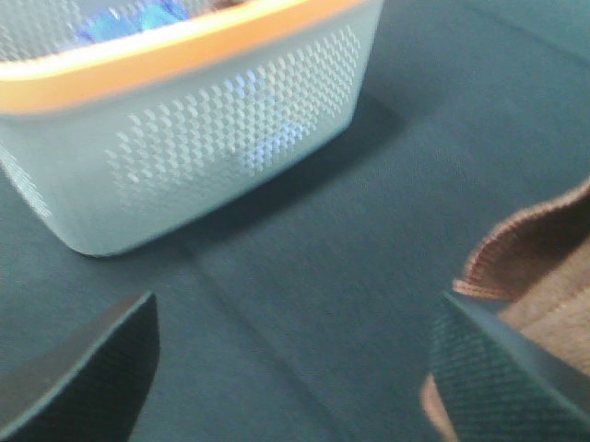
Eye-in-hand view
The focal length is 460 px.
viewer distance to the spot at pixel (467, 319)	10.9 cm
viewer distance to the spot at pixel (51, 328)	33.9 cm
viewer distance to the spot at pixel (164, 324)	34.5 cm
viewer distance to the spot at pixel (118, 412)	9.3 cm
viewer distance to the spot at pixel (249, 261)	38.6 cm
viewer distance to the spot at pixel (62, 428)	6.8 cm
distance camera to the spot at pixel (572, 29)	66.8 cm
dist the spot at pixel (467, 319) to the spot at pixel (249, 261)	28.8 cm
